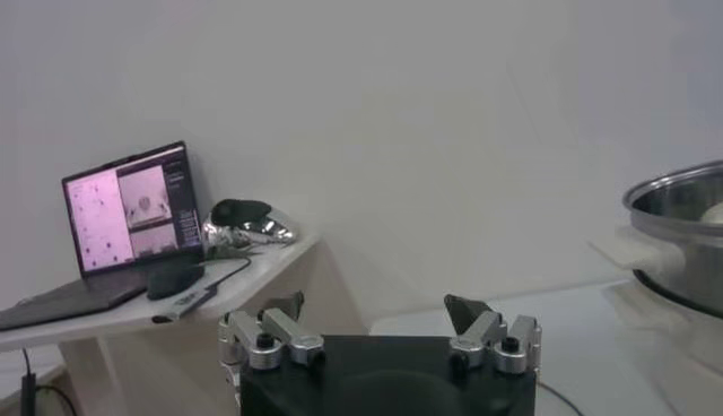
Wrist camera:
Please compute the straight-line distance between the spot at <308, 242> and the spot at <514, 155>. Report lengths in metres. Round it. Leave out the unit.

0.43

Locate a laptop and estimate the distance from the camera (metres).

<124, 214>, 0.84m

